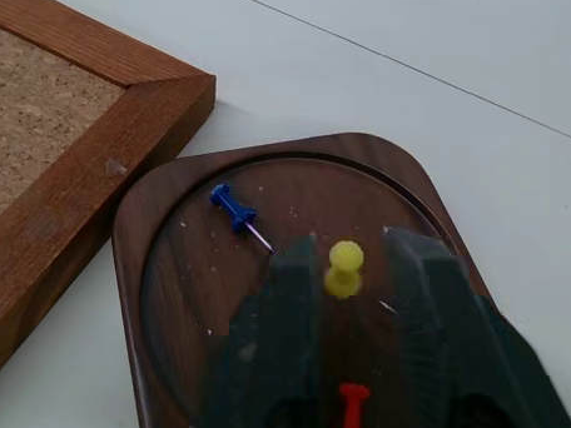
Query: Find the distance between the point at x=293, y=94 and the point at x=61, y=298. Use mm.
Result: About 100 millimeters
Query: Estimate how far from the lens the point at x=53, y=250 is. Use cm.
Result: About 11.4 centimeters
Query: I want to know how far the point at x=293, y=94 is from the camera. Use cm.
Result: About 17.4 centimeters
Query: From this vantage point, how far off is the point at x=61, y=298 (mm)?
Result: About 124 millimeters
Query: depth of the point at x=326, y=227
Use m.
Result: About 0.134 meters
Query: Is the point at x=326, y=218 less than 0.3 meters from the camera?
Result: Yes
